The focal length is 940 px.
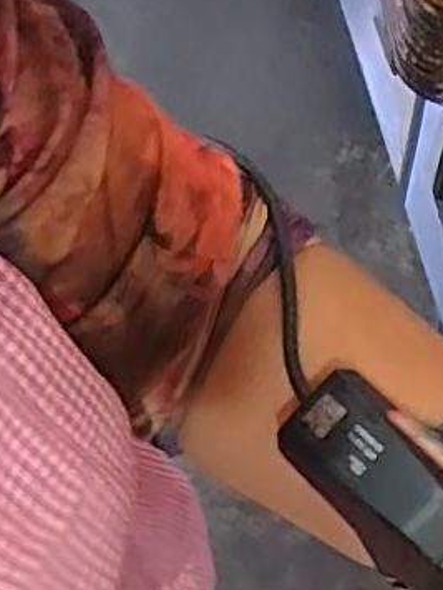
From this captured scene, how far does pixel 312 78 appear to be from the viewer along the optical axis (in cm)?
161.1

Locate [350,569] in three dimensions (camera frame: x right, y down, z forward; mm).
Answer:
(173, 359, 1265)

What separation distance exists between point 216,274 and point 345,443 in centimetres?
7.8

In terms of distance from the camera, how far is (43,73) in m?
0.265

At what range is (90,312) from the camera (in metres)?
0.289

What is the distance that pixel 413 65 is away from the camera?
585 mm

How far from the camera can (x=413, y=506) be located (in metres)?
0.243

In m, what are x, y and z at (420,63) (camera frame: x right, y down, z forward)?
(0.126, -0.147, 0.578)

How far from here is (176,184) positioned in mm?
305

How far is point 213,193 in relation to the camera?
1.043 feet

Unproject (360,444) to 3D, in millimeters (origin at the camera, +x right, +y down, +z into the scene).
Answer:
(39, 41, 263)

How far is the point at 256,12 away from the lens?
167.6cm

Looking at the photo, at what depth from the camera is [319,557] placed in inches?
50.49
